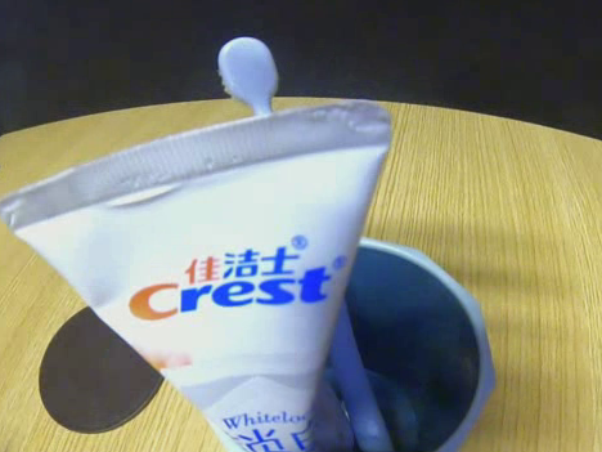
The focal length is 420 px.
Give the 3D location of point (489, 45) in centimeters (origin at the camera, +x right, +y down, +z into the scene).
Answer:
(15.3, -19.1, 30.5)

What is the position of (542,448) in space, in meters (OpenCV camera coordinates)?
(0.118, 0.116, 0.148)

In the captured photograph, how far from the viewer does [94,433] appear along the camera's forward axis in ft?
0.604

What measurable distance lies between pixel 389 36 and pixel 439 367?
1.069 feet

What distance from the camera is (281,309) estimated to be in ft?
0.215

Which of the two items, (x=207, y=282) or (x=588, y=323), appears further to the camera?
(x=588, y=323)

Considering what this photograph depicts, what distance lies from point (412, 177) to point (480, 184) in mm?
55

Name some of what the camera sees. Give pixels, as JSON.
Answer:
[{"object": "pale blue cup", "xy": [457, 419]}]

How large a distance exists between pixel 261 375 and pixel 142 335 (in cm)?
2.4

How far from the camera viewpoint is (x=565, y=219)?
0.270m

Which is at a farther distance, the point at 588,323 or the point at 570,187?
the point at 570,187

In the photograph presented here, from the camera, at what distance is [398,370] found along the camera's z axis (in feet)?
0.533

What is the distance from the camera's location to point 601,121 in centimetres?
31.0

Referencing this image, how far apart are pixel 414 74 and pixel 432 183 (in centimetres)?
13.7

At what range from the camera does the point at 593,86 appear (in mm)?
285

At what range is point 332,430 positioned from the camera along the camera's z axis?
0.101 meters

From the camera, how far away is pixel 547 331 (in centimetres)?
20.0

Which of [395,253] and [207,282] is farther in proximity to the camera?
[395,253]
